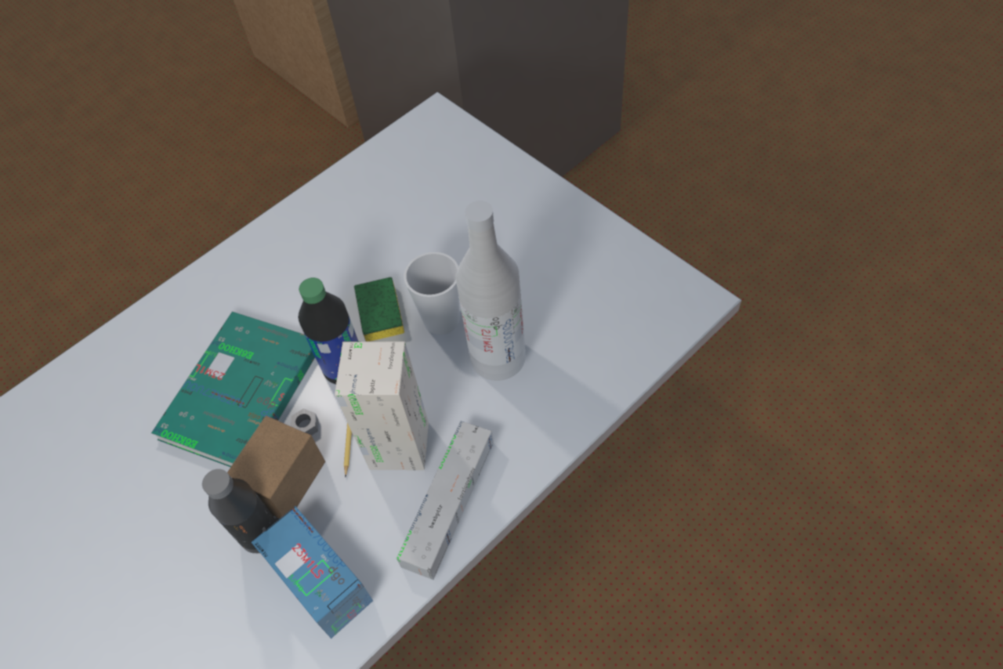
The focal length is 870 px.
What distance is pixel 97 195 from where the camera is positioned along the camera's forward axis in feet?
8.374

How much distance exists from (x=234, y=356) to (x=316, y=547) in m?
0.336

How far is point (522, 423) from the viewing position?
113.5cm

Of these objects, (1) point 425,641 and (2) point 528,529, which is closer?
(1) point 425,641

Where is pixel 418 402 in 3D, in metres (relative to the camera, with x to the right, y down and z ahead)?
(-0.102, 0.083, 1.062)

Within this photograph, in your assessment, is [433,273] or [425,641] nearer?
[433,273]

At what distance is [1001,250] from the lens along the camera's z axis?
7.337ft

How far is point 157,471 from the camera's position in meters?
1.131

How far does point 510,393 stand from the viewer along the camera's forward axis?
1.160 m

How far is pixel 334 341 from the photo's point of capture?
1097 mm

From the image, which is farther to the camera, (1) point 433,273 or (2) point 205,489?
(1) point 433,273

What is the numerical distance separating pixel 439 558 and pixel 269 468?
0.749ft

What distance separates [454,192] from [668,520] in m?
0.938

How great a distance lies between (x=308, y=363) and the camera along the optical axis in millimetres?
1197

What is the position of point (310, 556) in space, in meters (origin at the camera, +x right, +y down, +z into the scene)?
(-0.215, 0.251, 0.982)

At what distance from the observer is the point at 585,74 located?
7.363ft

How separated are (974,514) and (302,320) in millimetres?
1539
